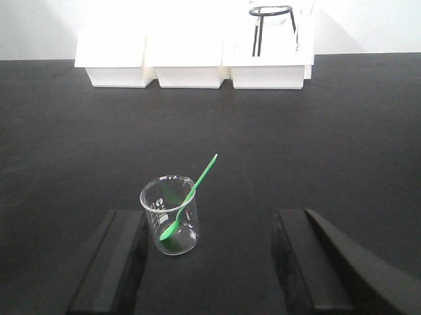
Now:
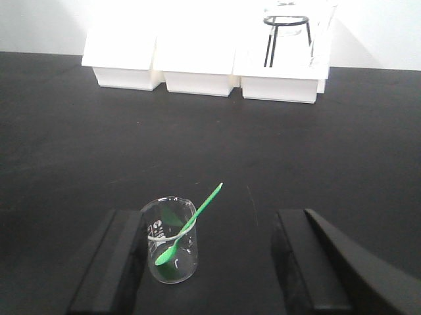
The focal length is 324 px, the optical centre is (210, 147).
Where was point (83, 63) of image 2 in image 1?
[76, 65]
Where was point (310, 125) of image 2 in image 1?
[299, 109]
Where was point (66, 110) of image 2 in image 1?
[62, 111]
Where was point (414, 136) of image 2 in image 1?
[398, 112]
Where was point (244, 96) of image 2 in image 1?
[234, 86]
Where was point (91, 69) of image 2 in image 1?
[84, 71]
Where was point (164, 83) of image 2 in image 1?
[156, 80]
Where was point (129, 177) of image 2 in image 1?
[129, 167]
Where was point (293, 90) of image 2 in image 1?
[281, 77]
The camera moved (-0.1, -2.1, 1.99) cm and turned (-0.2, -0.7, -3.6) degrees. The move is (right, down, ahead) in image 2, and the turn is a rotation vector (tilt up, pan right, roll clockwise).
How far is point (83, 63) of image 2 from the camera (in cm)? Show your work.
Match in image 1: (76, 65)
Lens distortion: small
Corrected for the turn = (76, 65) rotated by (0.2, 0.7, 3.6) degrees = (86, 56)
Shift in y = 56 − 63 = -7 px, too small to triangulate
Estimated depth ≈ 67.0 cm
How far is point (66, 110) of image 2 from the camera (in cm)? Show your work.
Match in image 1: (62, 111)
Lens distortion: small
Corrected for the turn = (62, 111) rotated by (0.2, 0.7, 3.6) degrees = (69, 101)
Shift in y = 101 − 110 = -9 px, too small to triangulate
Estimated depth ≈ 61.1 cm
